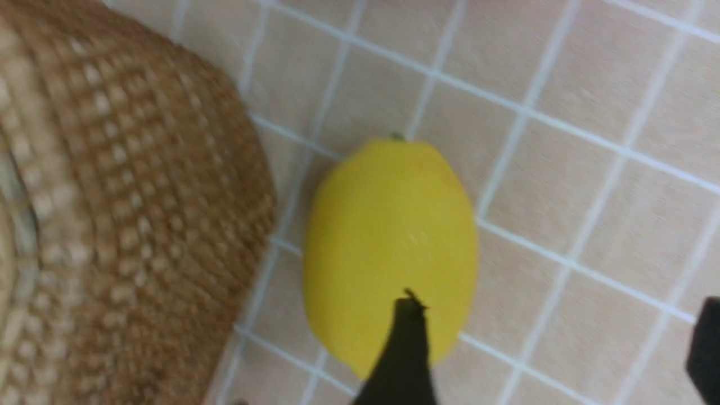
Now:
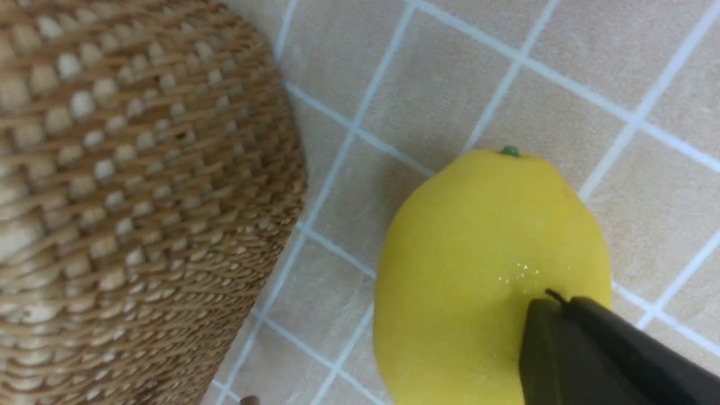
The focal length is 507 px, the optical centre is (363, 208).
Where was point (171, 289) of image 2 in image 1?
[172, 264]
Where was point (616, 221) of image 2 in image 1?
[529, 189]
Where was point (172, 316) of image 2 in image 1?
[173, 295]
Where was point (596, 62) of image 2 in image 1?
[490, 68]
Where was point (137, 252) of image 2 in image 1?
[147, 220]
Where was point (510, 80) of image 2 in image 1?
[428, 91]
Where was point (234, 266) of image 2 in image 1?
[218, 265]
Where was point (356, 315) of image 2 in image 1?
hidden
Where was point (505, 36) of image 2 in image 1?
[419, 59]
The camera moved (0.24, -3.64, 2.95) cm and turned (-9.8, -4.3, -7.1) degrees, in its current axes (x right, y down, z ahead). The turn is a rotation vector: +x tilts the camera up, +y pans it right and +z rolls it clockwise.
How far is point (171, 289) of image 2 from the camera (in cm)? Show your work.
Match in image 1: (172, 264)
Lens distortion: small
Corrected for the turn = (172, 264) rotated by (9.8, 4.3, 7.1) degrees = (214, 156)
Shift in y = 156 − 289 = -133 px
Pixels from centre = 156 − 208 = -52 px
Depth = (focal length × move down − pixels from centre × move ahead) / shift = (507 × (-3.64) − (-52) × 2.95) / (-133) = (-1845.48 − (-153.4)) / (-133) = -1692.08 / (-133) = 12.7 cm
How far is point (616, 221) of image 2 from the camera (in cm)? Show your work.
Match in image 1: (529, 189)
Lens distortion: small
Corrected for the turn = (529, 189) rotated by (9.8, 4.3, 7.1) degrees = (582, 123)
Shift in y = 123 − 221 = -98 px
Pixels from centre = 123 − 208 = -85 px
Depth = (focal length × move down − pixels from centre × move ahead) / shift = (507 × (-3.64) − (-85) × 2.95) / (-98) = (-1845.48 − (-250.75)) / (-98) = -1594.73 / (-98) = 16.3 cm
